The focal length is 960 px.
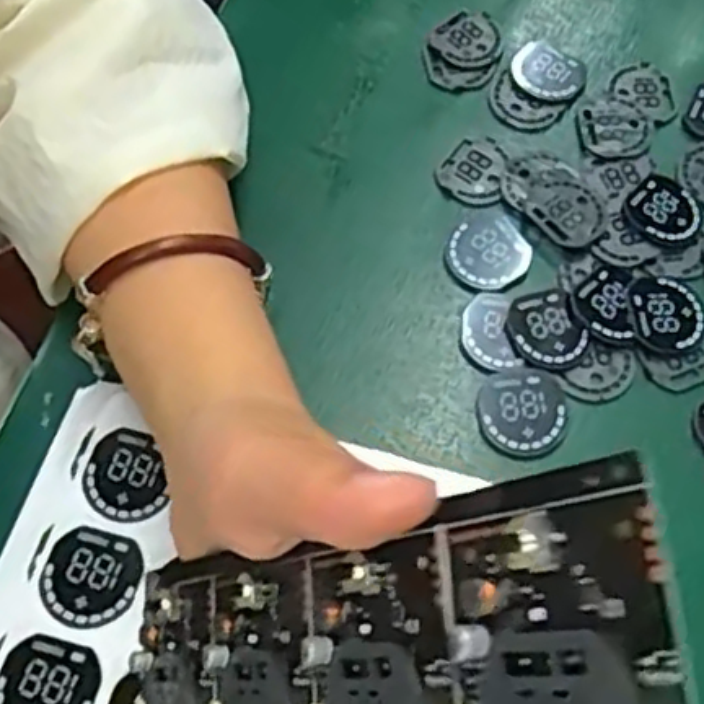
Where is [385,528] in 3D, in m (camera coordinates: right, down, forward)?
(0.006, 0.030, 0.168)

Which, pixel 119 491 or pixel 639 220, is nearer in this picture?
pixel 119 491

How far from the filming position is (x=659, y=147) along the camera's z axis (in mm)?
379

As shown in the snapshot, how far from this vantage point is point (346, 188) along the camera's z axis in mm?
372

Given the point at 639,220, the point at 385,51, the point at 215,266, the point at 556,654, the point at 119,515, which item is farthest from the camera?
the point at 385,51

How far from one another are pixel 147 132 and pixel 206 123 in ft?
0.07

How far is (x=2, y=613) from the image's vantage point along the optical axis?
0.31m

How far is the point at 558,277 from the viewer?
0.35 m

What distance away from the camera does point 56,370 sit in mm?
345

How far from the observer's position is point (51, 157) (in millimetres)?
297

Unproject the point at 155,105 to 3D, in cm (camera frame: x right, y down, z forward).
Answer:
(-6.3, -8.0, 30.9)

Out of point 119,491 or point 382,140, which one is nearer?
point 119,491

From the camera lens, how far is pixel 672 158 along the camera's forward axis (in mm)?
376

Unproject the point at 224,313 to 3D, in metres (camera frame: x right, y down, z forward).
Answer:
(-0.036, -0.011, 0.274)

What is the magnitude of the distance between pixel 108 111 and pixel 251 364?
9.9 cm

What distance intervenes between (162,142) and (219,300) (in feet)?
0.20

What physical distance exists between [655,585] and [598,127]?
0.958ft

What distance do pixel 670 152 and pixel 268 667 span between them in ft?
0.87

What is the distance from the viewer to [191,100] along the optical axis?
32.0 cm

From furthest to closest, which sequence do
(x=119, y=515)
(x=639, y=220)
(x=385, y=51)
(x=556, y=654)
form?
(x=385, y=51) > (x=639, y=220) > (x=119, y=515) > (x=556, y=654)

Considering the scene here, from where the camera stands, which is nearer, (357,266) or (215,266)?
(215,266)

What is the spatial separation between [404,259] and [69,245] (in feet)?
0.40

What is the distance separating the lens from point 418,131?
384 millimetres
